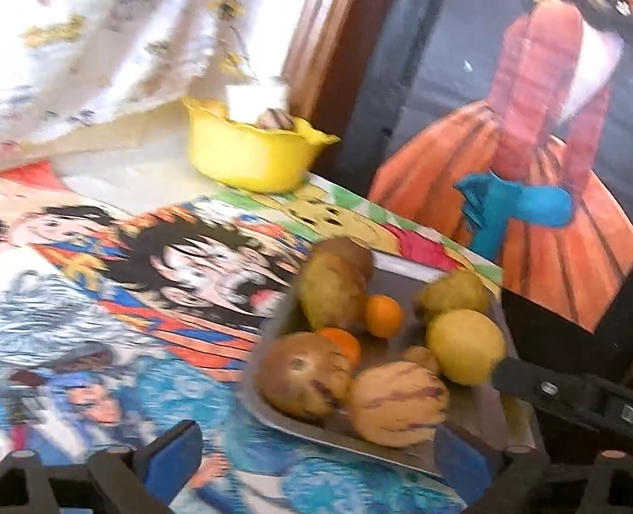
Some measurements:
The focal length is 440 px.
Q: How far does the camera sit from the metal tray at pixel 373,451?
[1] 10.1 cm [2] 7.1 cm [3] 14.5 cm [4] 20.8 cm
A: 4
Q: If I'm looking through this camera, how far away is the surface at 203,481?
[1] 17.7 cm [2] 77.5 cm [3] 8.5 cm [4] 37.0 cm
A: 1
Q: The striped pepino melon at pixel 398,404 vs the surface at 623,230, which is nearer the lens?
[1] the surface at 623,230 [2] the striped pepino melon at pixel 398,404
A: 2
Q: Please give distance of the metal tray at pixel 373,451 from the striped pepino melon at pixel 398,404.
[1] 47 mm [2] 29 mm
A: 2
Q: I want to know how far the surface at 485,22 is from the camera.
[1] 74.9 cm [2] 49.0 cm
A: 1
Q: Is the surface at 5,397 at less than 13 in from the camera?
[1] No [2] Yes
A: 2
